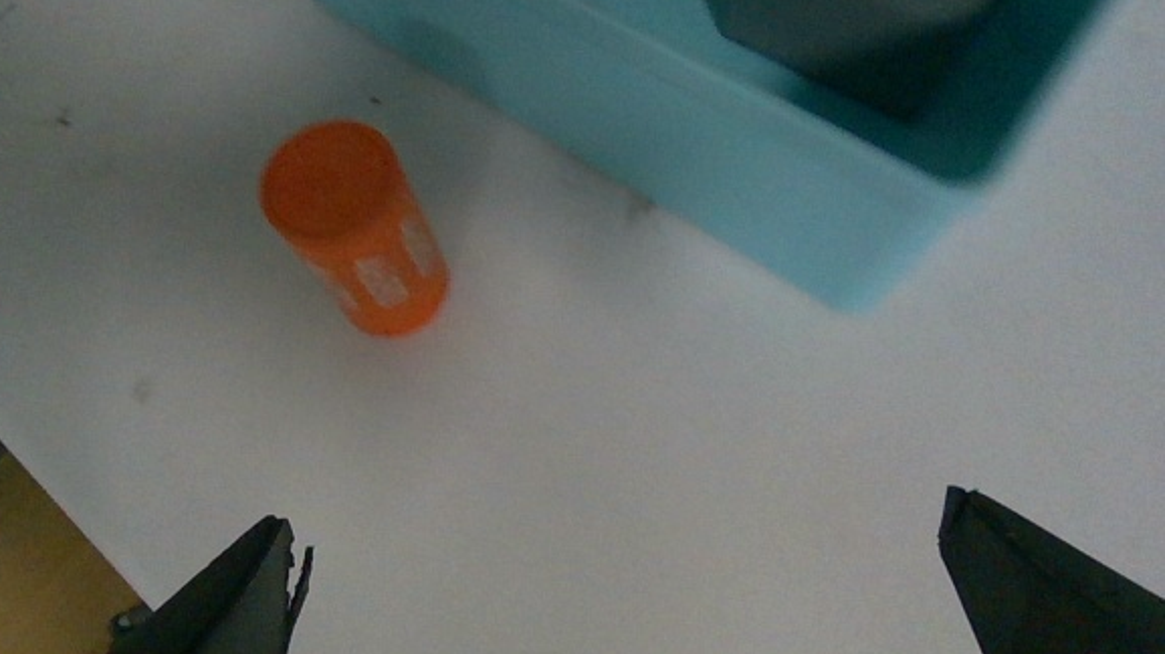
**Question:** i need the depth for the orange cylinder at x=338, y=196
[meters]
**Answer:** 0.245 meters

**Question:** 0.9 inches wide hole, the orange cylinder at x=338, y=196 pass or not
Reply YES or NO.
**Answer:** NO

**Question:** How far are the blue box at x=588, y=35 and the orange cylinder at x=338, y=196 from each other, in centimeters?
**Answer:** 9.0 centimeters

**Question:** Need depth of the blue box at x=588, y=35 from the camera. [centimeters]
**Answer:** 24.3 centimeters

